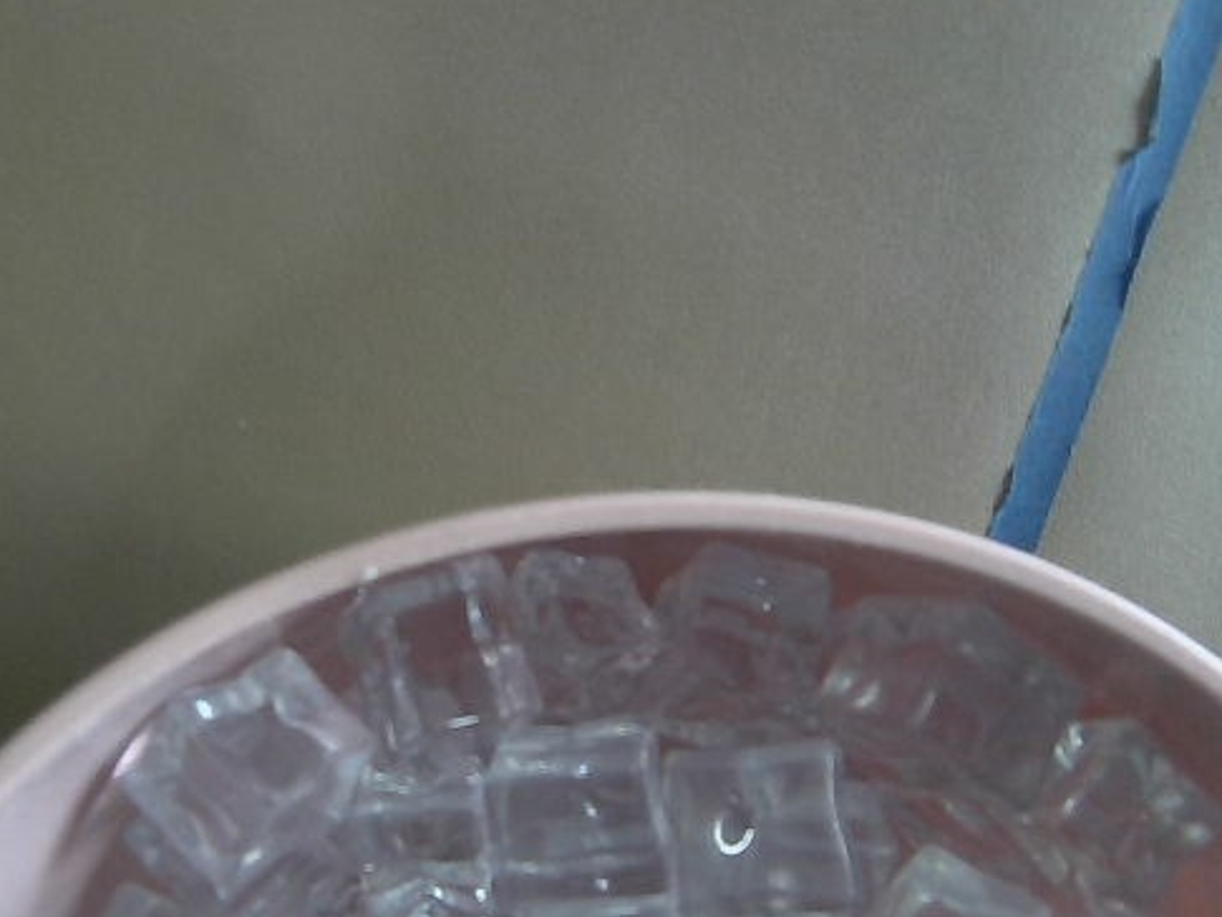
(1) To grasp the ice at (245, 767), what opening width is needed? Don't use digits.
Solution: three centimetres
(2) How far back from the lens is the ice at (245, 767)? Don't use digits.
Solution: sixteen centimetres
